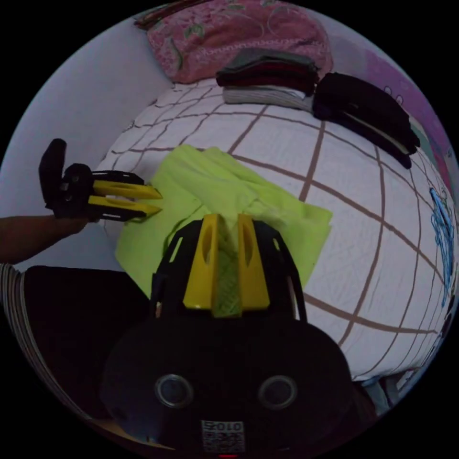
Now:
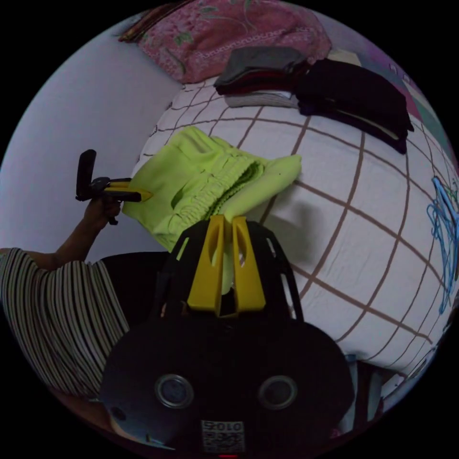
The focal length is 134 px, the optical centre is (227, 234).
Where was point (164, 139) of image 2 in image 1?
[139, 135]
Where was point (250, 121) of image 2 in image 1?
[254, 116]
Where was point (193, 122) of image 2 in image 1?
[178, 116]
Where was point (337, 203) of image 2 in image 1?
[373, 217]
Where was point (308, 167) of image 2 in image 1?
[337, 171]
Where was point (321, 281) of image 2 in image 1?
[362, 319]
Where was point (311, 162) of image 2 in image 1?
[338, 167]
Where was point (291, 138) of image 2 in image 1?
[309, 138]
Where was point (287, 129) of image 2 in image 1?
[302, 128]
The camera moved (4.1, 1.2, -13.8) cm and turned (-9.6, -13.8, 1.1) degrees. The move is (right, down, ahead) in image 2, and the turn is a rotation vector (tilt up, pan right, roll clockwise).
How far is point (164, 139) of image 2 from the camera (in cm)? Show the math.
Match in image 1: (139, 135)
Lens distortion: too large to triangulate
Depth: about 52.8 cm
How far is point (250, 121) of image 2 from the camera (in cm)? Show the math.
Match in image 1: (254, 116)
Lens distortion: too large to triangulate
Depth: about 31.0 cm
